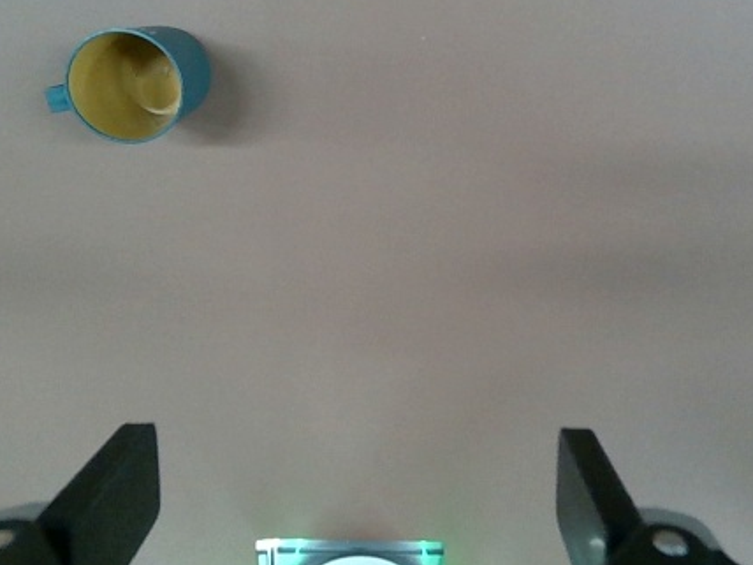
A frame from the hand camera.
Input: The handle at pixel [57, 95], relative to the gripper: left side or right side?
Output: left
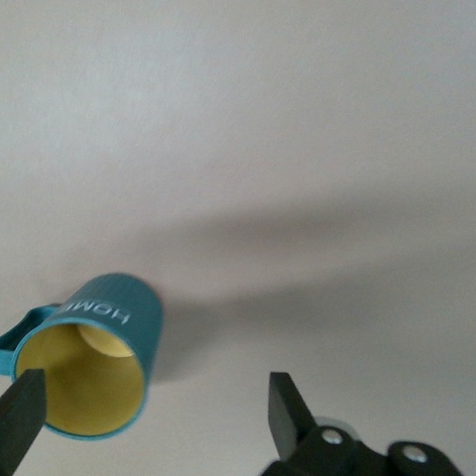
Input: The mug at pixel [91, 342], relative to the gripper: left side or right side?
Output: left
